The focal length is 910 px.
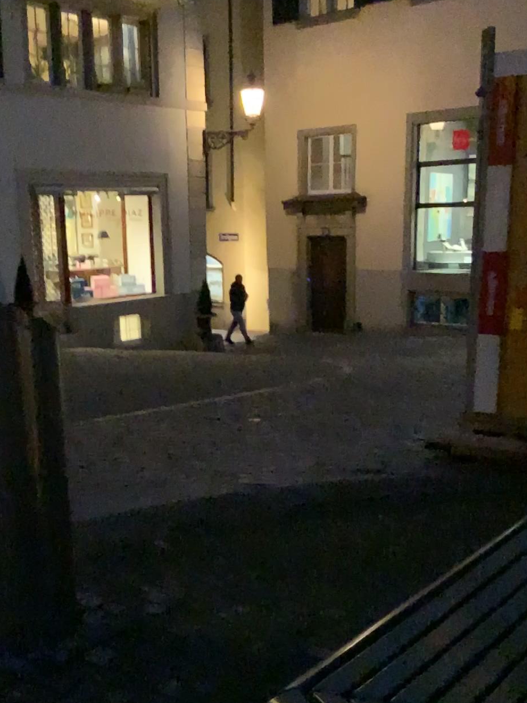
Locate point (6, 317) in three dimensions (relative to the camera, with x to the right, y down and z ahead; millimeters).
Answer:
(-759, -99, 2659)

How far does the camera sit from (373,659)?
1.94 m

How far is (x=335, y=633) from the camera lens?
2.99 m

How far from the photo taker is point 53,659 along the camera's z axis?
2.77 metres

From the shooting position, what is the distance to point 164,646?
2910 mm

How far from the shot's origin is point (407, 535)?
4015 mm

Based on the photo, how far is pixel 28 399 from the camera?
107 inches

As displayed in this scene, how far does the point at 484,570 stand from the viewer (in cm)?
249

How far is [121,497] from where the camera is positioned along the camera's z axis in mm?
4613

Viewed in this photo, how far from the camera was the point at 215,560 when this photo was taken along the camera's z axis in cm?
374
